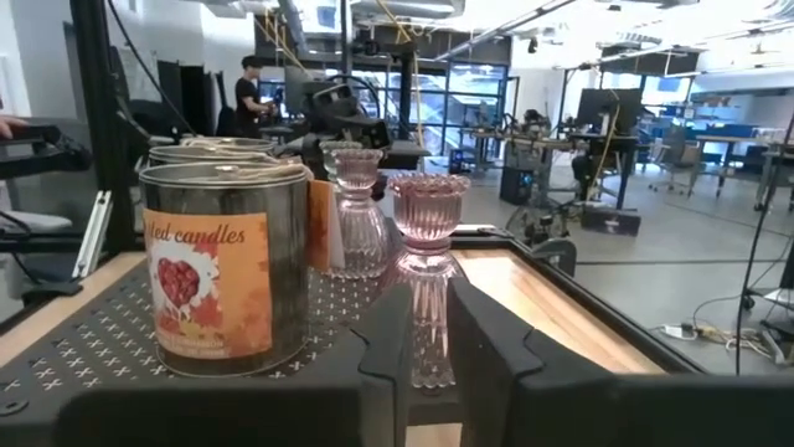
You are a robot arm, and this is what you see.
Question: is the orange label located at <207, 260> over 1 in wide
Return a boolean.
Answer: True

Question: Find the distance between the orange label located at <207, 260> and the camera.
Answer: 7.0 in.

